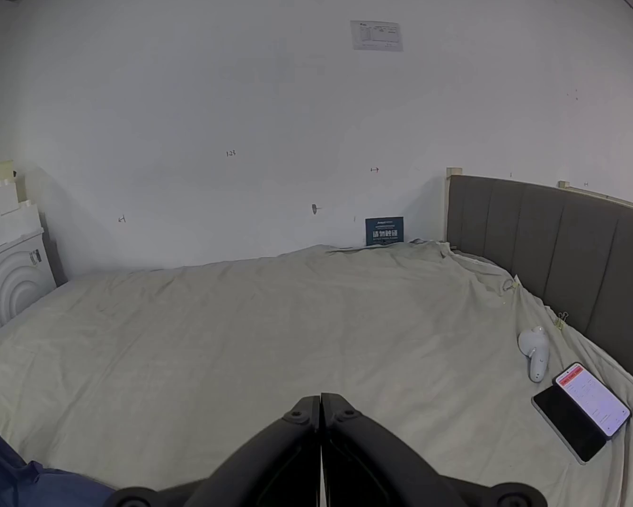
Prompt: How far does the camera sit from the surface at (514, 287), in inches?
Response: 23.5 inches.

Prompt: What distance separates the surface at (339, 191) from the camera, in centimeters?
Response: 116.1 centimeters.

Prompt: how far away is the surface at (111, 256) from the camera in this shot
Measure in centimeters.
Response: 121.2 centimeters.

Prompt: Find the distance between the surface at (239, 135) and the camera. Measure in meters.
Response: 1.078 meters.

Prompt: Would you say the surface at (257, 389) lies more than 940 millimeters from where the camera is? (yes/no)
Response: No.

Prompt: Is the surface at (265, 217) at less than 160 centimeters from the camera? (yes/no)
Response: Yes.

